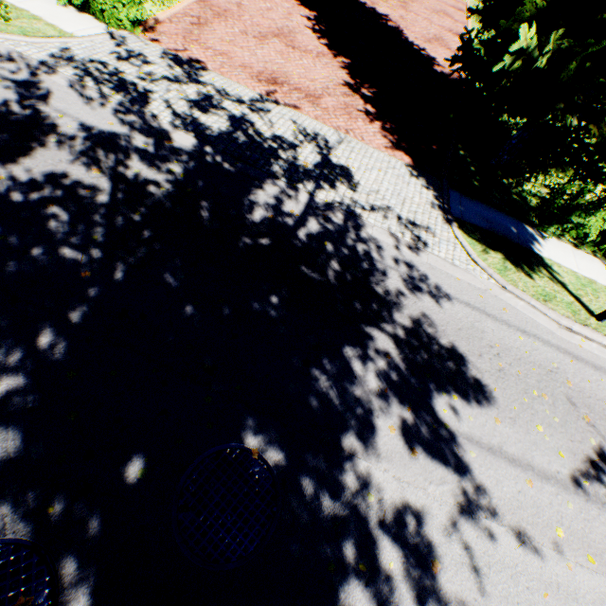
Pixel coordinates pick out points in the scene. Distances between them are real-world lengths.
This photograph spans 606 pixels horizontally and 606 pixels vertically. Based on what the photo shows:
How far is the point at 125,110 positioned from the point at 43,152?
84.5 inches

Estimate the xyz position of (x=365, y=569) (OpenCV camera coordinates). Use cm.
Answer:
(69, 294, 334)

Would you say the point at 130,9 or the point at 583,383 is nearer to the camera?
the point at 583,383

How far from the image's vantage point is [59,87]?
21.4ft

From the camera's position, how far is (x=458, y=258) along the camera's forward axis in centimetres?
691

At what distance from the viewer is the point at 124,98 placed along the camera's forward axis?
6.89 m

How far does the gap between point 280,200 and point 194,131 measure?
2699 millimetres

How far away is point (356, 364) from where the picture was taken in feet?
15.5

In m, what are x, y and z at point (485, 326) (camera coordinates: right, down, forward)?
(3.57, 0.45, 5.94)

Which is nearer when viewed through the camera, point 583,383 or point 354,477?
point 354,477

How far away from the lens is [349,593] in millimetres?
3219

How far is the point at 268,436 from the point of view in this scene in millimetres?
3840

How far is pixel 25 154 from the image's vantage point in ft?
17.3

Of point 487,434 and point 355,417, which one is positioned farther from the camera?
point 487,434

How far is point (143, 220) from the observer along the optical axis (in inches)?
204

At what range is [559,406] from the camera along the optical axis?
17.5 ft

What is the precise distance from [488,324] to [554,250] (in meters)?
4.12

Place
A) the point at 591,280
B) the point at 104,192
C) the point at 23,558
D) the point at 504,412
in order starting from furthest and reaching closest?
the point at 591,280 → the point at 104,192 → the point at 504,412 → the point at 23,558

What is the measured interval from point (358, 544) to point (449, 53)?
701 inches

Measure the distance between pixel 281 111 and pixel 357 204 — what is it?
12.9 feet

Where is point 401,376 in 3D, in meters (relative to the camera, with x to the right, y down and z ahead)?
(1.58, 1.17, 4.83)

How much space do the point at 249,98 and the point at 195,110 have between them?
189 cm

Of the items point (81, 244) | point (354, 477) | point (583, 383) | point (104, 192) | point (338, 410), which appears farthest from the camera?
point (583, 383)
